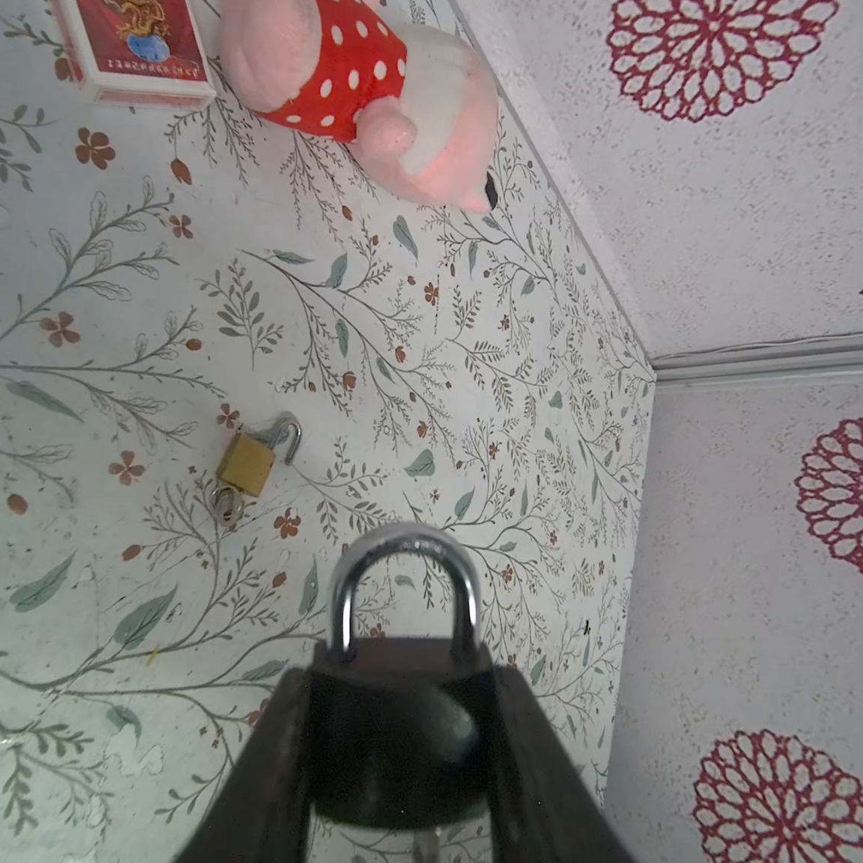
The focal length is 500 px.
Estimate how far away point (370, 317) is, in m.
0.35
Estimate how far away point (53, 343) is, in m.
0.21
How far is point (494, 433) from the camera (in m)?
0.45
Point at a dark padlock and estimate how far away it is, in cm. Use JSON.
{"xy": [401, 691], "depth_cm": 7.9}
